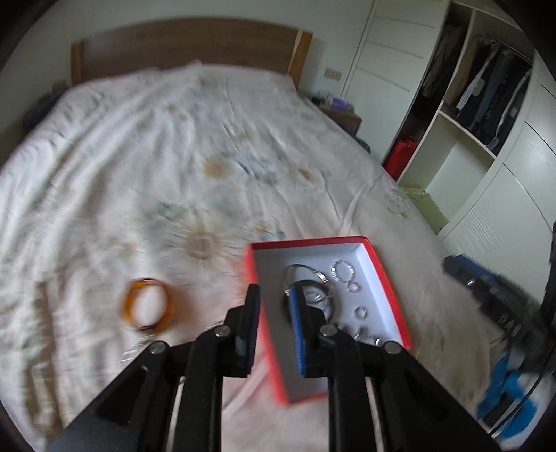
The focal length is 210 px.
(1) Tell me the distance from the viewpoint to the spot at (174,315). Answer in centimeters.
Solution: 22.9 cm.
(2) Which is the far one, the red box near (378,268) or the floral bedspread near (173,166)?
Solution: The floral bedspread.
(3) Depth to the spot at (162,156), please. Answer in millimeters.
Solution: 422 mm.
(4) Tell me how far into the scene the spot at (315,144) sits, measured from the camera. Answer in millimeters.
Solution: 620 mm.
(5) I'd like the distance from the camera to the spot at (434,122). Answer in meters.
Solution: 0.959 m.
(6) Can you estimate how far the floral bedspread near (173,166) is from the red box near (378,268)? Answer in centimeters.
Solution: 44.3 cm.
